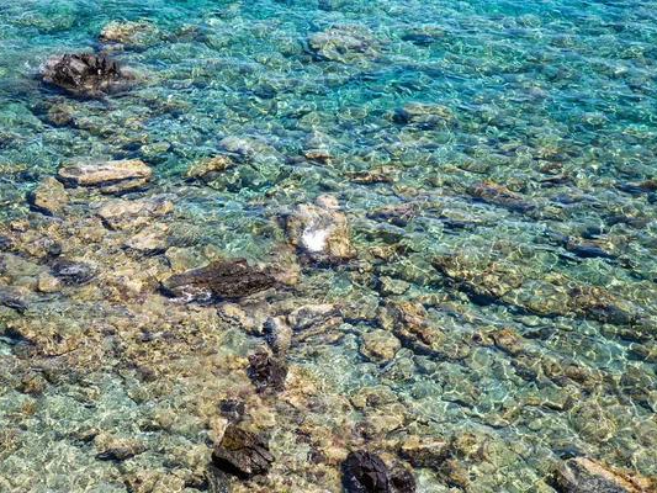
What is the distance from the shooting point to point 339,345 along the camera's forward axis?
1219 centimetres

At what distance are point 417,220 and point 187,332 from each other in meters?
5.55

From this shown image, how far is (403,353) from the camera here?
1209 cm

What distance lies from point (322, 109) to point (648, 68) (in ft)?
31.5

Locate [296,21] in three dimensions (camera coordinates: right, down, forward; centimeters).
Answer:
(-103, -724, 2322)

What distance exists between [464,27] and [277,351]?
1494 centimetres

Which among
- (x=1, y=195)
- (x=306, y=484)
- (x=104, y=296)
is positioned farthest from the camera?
(x=1, y=195)

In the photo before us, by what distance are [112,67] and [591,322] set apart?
14.0 m

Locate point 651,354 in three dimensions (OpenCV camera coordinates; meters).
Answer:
(5.43, 1.81, 12.19)

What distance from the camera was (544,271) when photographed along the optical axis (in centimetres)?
1387

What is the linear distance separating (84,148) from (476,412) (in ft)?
35.9

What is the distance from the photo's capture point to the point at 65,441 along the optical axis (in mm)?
10131

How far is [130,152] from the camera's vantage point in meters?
16.8

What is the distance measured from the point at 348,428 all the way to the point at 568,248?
6.44 metres

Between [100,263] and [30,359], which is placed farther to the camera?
[100,263]

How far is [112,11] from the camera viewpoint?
23657 millimetres

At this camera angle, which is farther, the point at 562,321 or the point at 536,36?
the point at 536,36

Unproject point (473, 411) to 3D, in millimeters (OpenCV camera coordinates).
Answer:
(2234, 2528, 11111)

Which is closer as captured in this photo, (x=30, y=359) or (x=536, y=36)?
(x=30, y=359)

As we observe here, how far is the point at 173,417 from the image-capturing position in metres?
10.6

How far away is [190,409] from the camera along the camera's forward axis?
10.8 m

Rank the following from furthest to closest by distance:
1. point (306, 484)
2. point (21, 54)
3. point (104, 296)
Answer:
point (21, 54) → point (104, 296) → point (306, 484)

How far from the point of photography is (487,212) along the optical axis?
15.4 meters
